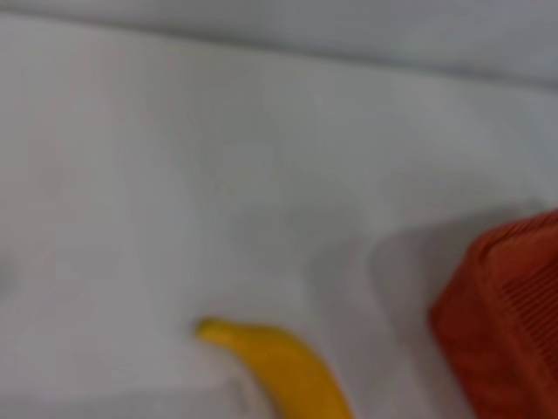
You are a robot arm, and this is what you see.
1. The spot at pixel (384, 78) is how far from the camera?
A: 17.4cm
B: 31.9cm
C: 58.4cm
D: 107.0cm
C: 58.4cm
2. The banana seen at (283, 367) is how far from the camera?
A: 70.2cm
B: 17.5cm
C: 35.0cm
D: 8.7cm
C: 35.0cm
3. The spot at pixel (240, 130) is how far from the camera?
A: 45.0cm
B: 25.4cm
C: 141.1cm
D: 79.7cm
A: 45.0cm
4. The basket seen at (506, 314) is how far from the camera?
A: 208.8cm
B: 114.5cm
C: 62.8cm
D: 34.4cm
D: 34.4cm
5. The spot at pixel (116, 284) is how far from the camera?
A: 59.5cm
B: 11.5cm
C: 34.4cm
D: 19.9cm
C: 34.4cm
